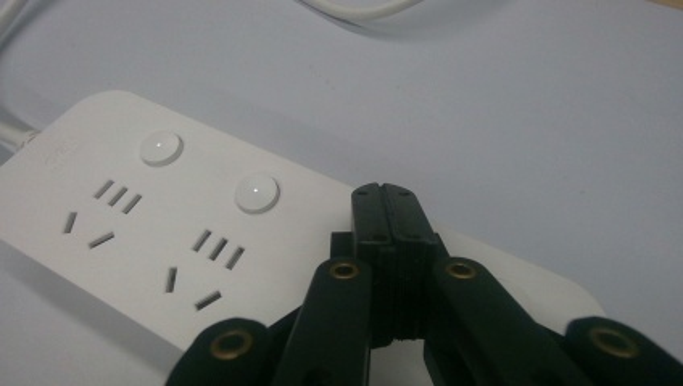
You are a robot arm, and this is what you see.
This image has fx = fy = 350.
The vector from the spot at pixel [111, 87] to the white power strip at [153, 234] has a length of 119 mm.
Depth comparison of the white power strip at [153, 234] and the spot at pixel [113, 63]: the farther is the spot at pixel [113, 63].
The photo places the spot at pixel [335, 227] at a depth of 111 mm.
